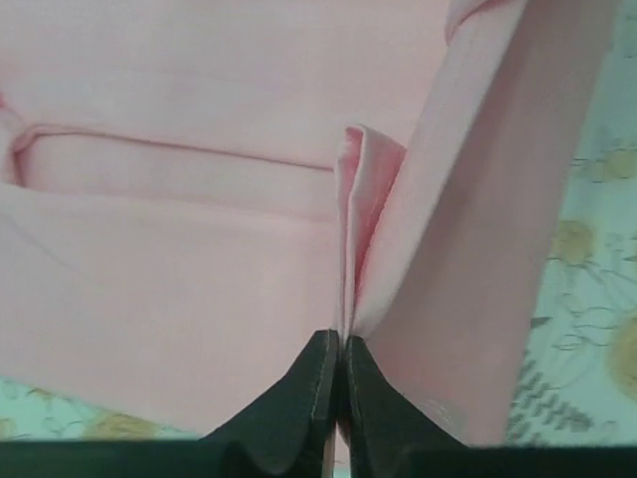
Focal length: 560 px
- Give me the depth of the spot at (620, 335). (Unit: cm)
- 21.5 cm or so.
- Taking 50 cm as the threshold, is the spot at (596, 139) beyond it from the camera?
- No
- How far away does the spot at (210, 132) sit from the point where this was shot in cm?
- Looks like 26.7 cm.
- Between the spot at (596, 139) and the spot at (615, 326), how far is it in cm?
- Around 7.8 cm.
